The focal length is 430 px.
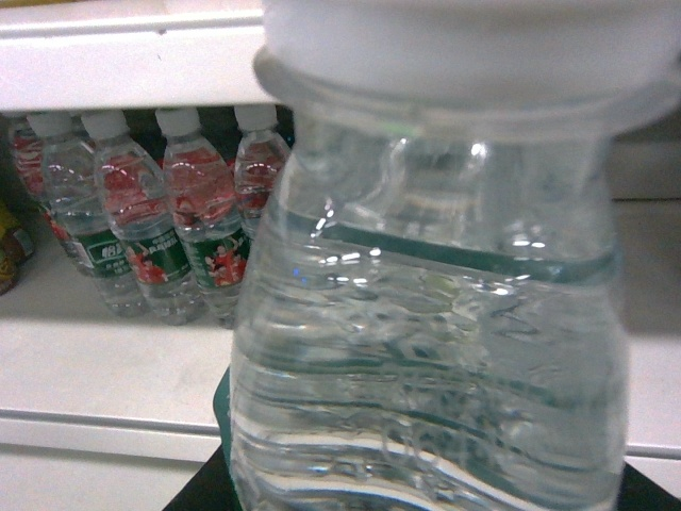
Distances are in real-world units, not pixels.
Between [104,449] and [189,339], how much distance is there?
122mm

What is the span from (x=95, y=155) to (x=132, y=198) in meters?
0.048

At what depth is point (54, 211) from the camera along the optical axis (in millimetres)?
404

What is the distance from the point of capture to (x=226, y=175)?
36.4cm

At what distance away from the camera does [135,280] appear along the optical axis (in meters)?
0.451

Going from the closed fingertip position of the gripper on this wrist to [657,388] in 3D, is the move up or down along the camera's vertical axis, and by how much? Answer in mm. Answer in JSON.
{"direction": "down", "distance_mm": 76}

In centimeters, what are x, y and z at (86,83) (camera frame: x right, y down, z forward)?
(-12.1, -8.5, 19.5)

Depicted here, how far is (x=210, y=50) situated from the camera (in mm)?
184

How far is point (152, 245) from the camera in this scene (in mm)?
394

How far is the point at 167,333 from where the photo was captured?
1.489 ft

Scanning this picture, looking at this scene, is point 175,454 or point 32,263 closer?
point 175,454

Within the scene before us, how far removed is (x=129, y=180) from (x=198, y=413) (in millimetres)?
211

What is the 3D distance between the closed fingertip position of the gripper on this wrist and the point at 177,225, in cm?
32.6

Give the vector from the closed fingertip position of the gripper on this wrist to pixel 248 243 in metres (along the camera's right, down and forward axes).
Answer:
(-0.101, -0.044, 0.290)

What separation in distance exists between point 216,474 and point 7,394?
469 millimetres

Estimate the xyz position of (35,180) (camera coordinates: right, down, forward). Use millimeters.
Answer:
(-345, -95, 466)

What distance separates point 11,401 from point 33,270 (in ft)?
0.762

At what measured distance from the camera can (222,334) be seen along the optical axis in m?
0.444

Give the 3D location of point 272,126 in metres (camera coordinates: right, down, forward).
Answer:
(-0.058, -0.109, 0.330)

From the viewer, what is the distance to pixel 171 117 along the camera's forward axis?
32.2 centimetres

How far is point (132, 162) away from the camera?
0.364 metres

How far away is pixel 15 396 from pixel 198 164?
0.953 ft

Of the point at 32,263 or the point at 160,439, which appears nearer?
the point at 160,439

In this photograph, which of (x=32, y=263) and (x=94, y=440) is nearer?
(x=94, y=440)
